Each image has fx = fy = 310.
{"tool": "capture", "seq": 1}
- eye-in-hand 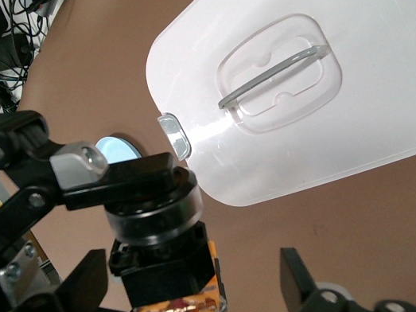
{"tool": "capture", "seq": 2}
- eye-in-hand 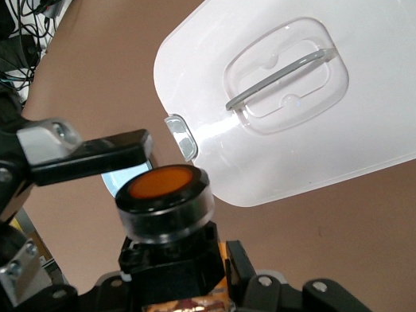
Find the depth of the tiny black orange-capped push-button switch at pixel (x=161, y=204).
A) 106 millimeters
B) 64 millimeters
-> A)
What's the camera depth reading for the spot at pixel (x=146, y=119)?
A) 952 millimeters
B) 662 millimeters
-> B)
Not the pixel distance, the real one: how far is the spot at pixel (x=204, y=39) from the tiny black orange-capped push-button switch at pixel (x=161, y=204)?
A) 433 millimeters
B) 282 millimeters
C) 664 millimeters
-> B)
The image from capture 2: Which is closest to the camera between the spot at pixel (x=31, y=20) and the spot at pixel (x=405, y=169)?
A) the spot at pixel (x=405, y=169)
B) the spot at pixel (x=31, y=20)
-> A)
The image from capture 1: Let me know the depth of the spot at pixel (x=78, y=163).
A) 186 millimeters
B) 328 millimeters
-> A)
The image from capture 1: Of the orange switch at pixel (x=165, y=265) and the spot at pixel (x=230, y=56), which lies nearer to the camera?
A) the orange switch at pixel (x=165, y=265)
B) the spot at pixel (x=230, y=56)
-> A)
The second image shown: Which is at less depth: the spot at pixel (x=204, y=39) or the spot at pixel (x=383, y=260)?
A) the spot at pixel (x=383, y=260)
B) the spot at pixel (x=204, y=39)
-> B)
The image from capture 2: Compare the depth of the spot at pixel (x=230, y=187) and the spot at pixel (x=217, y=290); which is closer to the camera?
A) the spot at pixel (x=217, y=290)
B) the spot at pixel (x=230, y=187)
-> A)
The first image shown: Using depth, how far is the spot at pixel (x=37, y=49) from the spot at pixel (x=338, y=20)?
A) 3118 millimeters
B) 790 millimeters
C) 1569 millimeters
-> B)
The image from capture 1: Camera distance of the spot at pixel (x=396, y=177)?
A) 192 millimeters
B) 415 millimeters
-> B)
